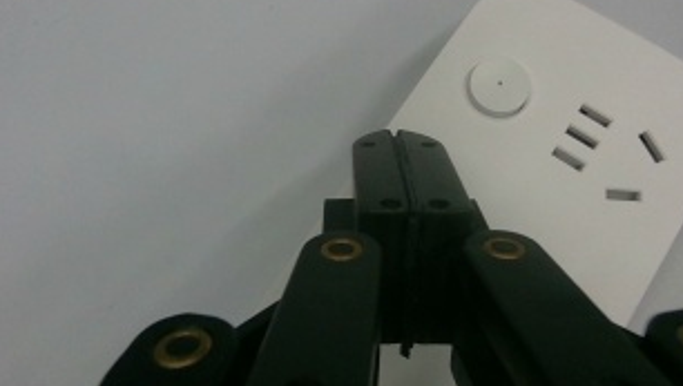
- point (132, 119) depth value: 0.155 m.
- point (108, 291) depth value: 0.141 m.
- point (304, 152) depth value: 0.148 m.
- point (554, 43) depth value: 0.118 m.
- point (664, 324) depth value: 0.061 m.
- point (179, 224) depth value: 0.145 m.
